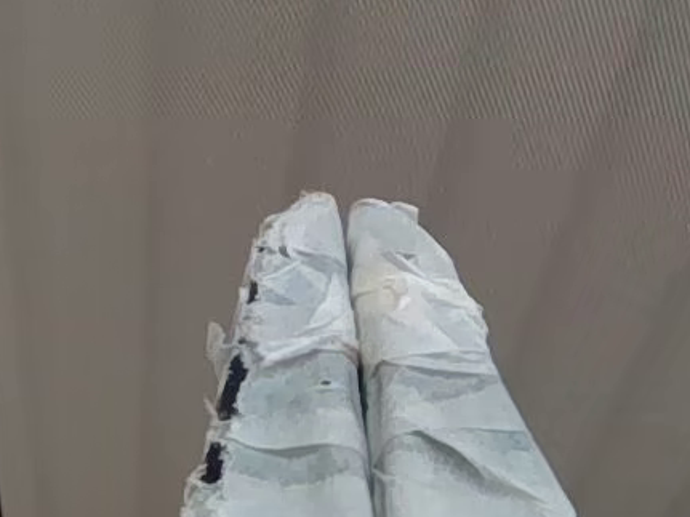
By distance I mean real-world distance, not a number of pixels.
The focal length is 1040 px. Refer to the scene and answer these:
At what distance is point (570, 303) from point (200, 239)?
13.6cm

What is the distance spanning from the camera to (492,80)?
31.9cm

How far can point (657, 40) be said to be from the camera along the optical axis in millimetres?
312

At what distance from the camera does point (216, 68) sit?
1.025 ft

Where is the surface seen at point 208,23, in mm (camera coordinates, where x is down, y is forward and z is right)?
(-68, 302, -40)

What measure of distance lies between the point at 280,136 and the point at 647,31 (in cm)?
11.2

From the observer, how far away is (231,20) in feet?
0.99

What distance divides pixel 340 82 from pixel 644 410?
19.8 centimetres

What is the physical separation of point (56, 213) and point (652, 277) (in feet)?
0.69

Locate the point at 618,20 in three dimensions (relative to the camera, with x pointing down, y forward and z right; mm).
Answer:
(-68, 306, 77)

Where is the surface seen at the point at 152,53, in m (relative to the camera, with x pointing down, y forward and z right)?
(-0.061, 0.308, -0.058)

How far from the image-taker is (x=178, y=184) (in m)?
0.34

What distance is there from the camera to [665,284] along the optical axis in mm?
379

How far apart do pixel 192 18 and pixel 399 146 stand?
0.08m

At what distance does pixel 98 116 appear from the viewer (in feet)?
1.06

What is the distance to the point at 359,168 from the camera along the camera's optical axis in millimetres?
340

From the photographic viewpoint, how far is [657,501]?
1.534 feet
